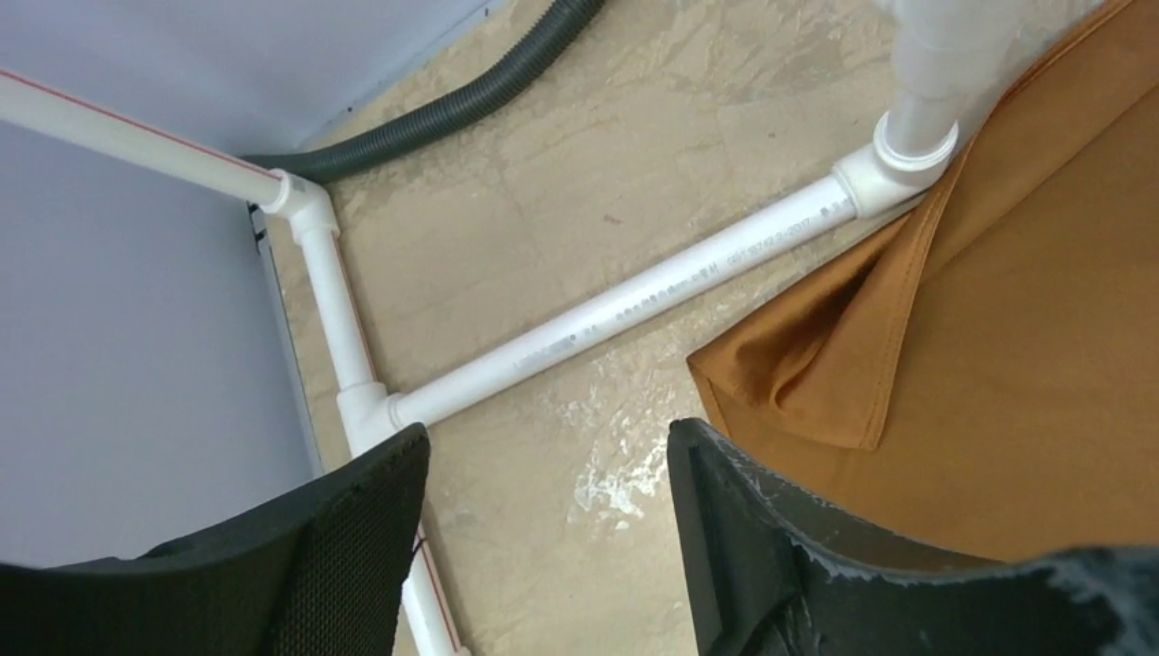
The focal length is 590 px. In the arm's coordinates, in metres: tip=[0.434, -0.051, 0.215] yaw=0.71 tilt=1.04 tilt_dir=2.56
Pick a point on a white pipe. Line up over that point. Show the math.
White pipe: pixel (811, 211)
Going straight down, the gripper lands at: (721, 427)
Offset right in the picture ≈ 0.054 m
Offset up in the picture ≈ 0.108 m
Picture right, in the arm's axes = (cos(yaw), sin(yaw)) = (cos(0.71), sin(0.71)) = (0.758, 0.652)
Picture up, in the arm's axes = (-sin(yaw), cos(yaw)) = (-0.652, 0.758)
Move = offset right * picture right + offset up * picture up = 0.054 * (0.758, 0.652) + 0.108 * (-0.652, 0.758) = (-0.029, 0.117) m
Goal = tip + move = (0.434, -0.051) + (-0.029, 0.117) = (0.405, 0.066) m
Distance to move = sqrt((-0.029)^2 + 0.117^2) = 0.121 m
Lined up to begin with (within 0.02 m)? 0.121 >= 0.02, so no
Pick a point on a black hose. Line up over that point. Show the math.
Black hose: pixel (432, 122)
Going straight down, the gripper lands at: (721, 427)
Offset right in the picture ≈ -0.185 m
Offset up in the picture ≈ 0.205 m
Picture right, in the arm's axes = (cos(yaw), sin(yaw)) = (cos(0.71), sin(0.71)) = (0.758, 0.652)
Picture up, in the arm's axes = (-sin(yaw), cos(yaw)) = (-0.652, 0.758)
Move = offset right * picture right + offset up * picture up = -0.185 * (0.758, 0.652) + 0.205 * (-0.652, 0.758) = (-0.274, 0.035) m
Goal = tip + move = (0.434, -0.051) + (-0.274, 0.035) = (0.160, -0.016) m
Distance to move = sqrt((-0.274)^2 + 0.035^2) = 0.276 m
Lined up to begin with (within 0.02 m)? 0.276 >= 0.02, so no
